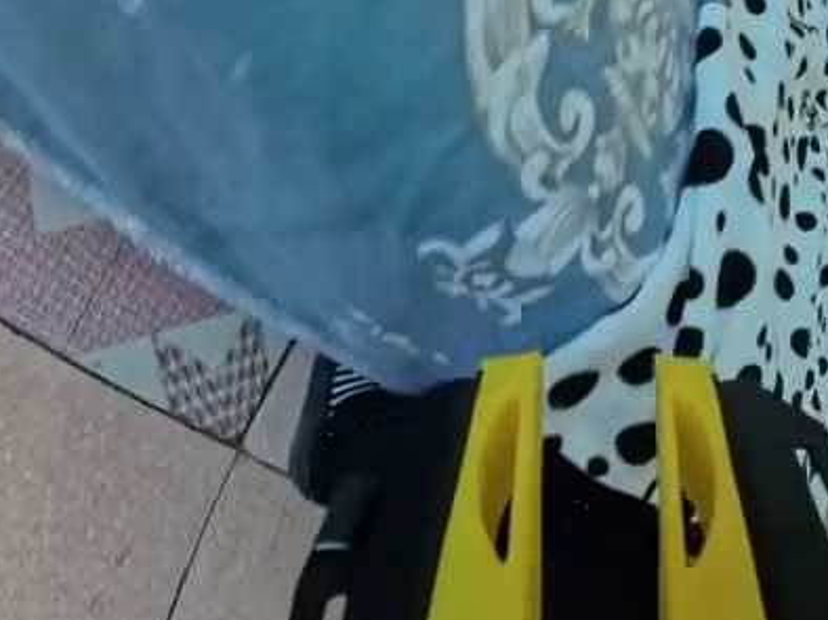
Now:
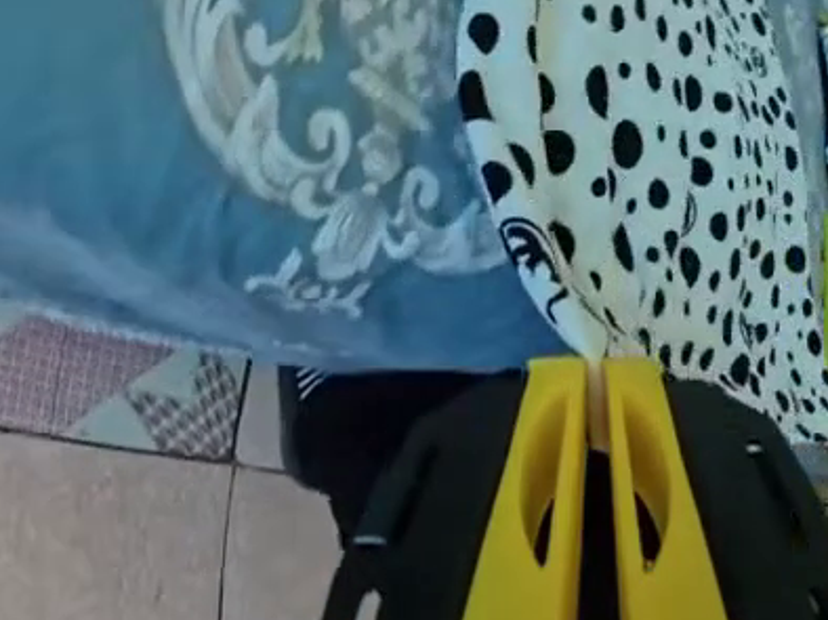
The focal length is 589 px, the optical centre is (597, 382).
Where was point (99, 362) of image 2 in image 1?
[139, 298]
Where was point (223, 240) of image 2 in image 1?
[431, 186]
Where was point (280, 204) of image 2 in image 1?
[509, 170]
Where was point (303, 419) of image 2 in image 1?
[329, 426]
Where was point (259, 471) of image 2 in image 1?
[262, 466]
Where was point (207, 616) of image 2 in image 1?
[161, 598]
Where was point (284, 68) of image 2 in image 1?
[559, 32]
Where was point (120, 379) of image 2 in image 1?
[154, 323]
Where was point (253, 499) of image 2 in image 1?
[246, 492]
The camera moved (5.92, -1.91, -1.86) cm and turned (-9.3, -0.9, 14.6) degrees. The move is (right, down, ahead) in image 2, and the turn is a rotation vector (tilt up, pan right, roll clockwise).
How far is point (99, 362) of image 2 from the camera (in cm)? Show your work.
Match in image 1: (139, 298)
Lens distortion: too large to triangulate
Estimated depth ≈ 43.6 cm
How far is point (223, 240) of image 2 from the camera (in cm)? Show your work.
Match in image 1: (431, 186)
Lens distortion: too large to triangulate
Estimated depth ≈ 15.8 cm
